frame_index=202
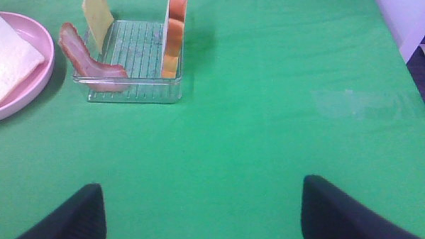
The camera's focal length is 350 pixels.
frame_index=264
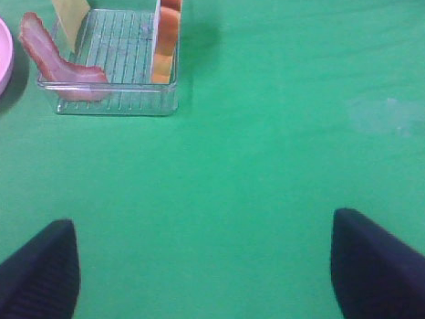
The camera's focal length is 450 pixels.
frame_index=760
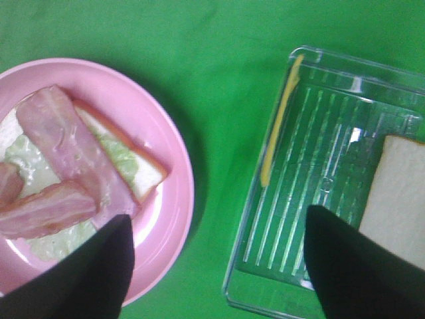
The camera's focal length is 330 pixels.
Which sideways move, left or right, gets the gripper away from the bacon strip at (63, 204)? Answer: right
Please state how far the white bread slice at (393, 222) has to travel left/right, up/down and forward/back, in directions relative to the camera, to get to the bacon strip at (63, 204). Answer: 10.4 inches left, then 0.6 inches up, then 0.2 inches back
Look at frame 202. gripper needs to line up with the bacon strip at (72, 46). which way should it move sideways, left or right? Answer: left
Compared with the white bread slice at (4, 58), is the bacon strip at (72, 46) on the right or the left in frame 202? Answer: right
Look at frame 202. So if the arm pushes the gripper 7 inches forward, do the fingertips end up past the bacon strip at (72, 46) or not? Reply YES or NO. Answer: NO
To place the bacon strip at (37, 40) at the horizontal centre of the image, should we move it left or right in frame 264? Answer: right
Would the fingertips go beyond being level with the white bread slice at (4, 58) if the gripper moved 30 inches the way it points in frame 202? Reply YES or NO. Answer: YES
